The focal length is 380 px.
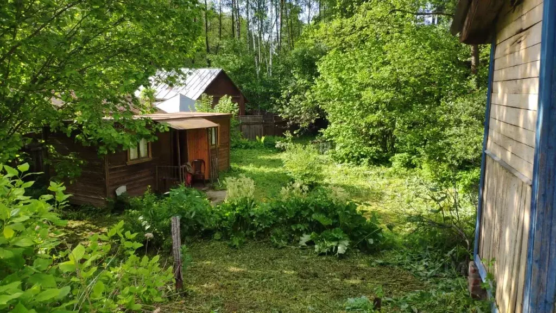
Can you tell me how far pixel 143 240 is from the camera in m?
6.64

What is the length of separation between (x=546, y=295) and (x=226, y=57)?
1218 inches

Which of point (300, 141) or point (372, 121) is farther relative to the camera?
point (300, 141)

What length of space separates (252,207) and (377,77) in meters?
8.56

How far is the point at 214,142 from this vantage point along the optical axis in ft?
47.2

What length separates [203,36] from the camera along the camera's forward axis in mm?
8062

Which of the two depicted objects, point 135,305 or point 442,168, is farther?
point 442,168

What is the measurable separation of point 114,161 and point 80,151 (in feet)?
3.19

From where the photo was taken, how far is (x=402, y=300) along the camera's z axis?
15.1ft

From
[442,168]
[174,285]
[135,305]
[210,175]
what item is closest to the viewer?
[135,305]

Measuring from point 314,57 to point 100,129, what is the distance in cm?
2296

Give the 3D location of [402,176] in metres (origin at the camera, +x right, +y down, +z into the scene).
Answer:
(4.43, 0.72, 13.56)

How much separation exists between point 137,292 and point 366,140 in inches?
596

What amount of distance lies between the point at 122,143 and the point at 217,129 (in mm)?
7538

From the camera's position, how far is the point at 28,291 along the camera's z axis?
1.54 meters

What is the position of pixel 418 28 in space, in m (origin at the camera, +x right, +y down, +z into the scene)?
(5.00, -4.54, 13.55)

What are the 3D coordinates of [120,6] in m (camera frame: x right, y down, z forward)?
(-2.76, -2.64, 6.71)

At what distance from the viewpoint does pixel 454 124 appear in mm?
10781

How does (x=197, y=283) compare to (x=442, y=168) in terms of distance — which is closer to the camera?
(x=197, y=283)

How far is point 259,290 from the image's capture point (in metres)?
5.14

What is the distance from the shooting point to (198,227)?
24.3 ft

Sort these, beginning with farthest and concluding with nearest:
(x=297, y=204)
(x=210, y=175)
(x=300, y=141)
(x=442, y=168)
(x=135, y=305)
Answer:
(x=300, y=141), (x=210, y=175), (x=442, y=168), (x=297, y=204), (x=135, y=305)

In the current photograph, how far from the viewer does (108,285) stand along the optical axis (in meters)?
2.67
